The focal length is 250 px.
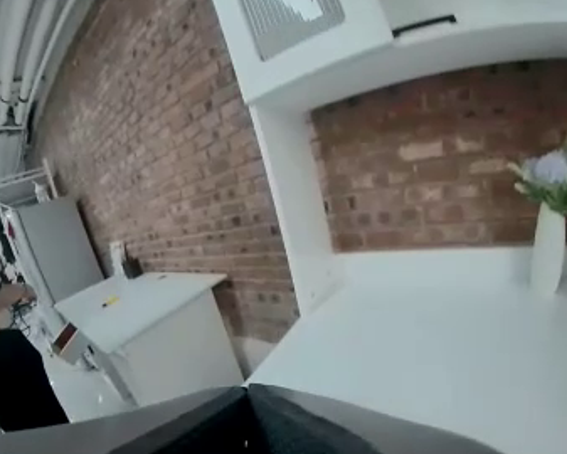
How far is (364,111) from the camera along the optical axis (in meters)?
0.697

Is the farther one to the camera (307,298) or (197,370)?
(197,370)

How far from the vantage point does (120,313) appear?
933 mm

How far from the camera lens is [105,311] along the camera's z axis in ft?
3.244

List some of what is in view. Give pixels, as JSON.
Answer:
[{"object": "desktop", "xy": [525, 372]}]

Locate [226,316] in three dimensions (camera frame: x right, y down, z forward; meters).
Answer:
(-0.302, 0.482, 1.276)

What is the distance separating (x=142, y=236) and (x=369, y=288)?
137.8 centimetres

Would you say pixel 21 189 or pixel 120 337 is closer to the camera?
pixel 120 337

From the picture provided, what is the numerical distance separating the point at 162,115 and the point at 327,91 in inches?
33.72

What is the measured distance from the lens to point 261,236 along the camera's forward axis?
1.011 metres

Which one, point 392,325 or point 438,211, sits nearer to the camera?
point 392,325

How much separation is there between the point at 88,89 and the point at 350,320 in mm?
2005

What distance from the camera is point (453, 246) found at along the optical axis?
2.229 feet

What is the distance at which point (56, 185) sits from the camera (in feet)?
6.960

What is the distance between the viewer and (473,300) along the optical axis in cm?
52.1

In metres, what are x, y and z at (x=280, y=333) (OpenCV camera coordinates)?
(-0.009, 0.496, 1.116)

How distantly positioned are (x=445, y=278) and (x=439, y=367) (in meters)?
0.311

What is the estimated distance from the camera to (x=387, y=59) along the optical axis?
0.418 meters
